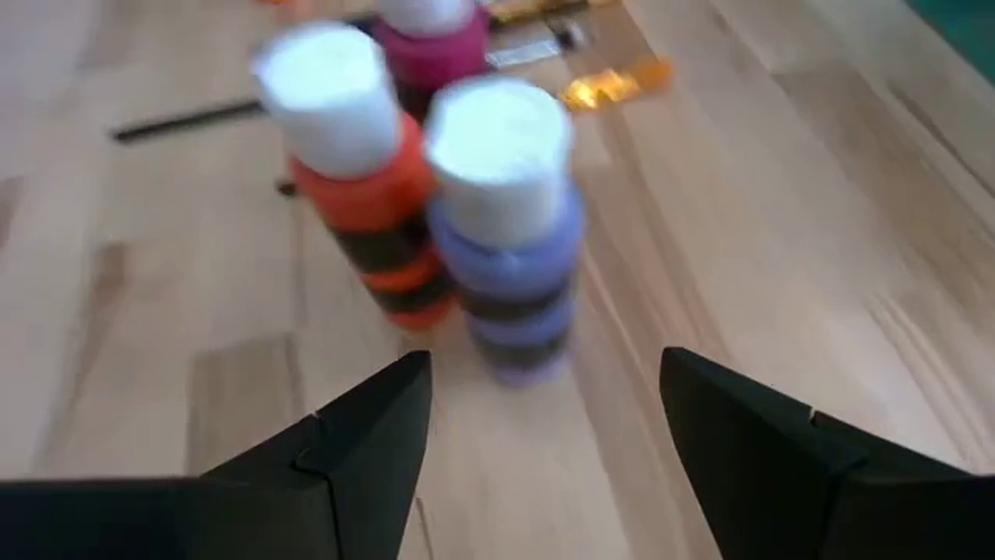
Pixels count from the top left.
How long is a straight line from the fingertips to the purple bottle at (506,255)? A rough figure will do.
Approximately 3 cm.
how far is the hand from the red bottle at (366,178) at the finger tips
A rough figure will do.
Approximately 6 cm.
